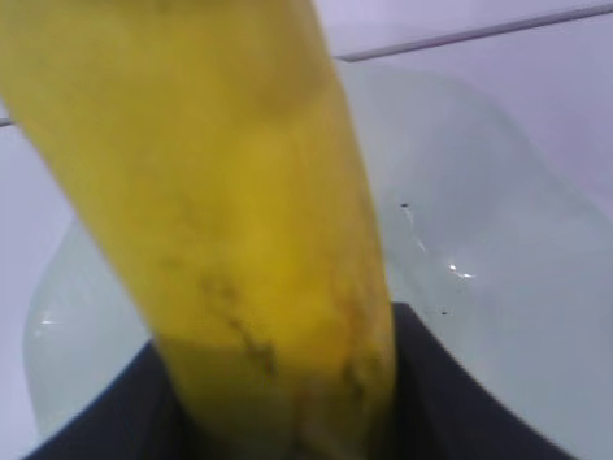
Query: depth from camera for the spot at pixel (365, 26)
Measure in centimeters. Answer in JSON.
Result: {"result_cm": 28.6}
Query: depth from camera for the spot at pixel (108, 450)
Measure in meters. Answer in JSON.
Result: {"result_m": 0.074}
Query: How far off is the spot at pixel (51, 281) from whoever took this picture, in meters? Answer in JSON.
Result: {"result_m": 0.284}
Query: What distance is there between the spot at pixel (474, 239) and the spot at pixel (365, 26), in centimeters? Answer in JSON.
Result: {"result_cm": 10.7}
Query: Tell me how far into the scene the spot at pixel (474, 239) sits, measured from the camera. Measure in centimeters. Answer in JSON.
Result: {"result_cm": 26.1}
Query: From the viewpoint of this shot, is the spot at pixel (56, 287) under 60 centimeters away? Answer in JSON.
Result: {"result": true}
